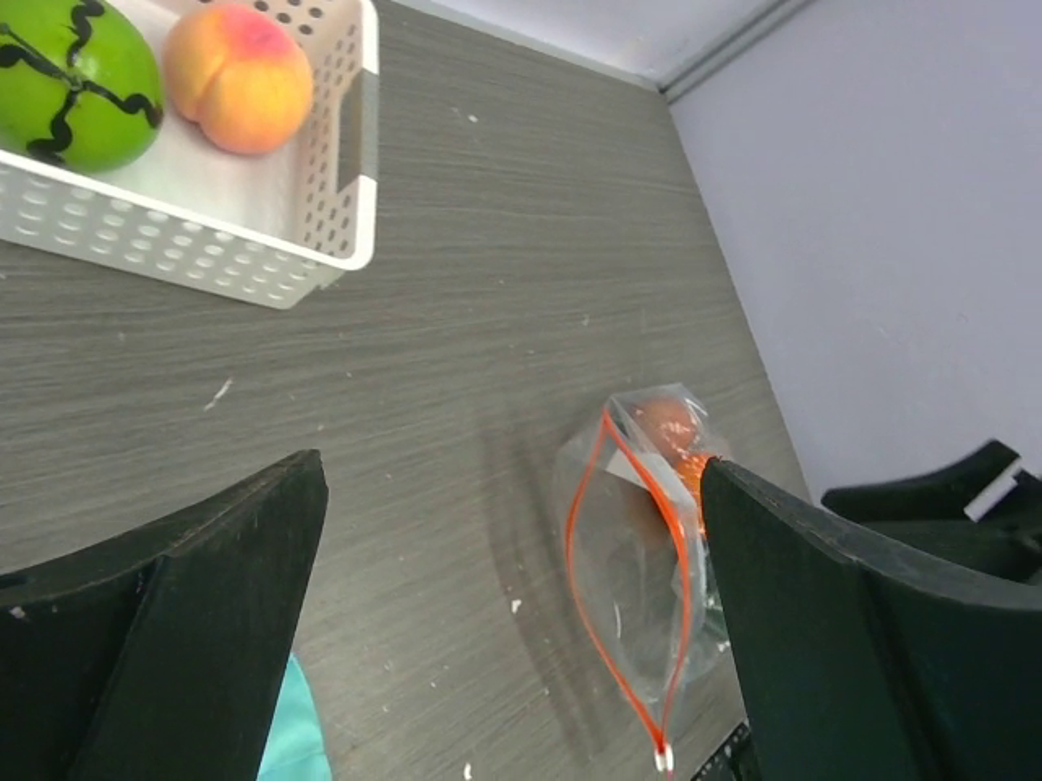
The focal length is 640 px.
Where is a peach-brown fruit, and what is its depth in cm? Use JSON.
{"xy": [236, 72], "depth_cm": 34.9}
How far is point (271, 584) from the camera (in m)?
0.12
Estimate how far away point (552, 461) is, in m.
0.52
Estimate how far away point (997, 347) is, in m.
0.70
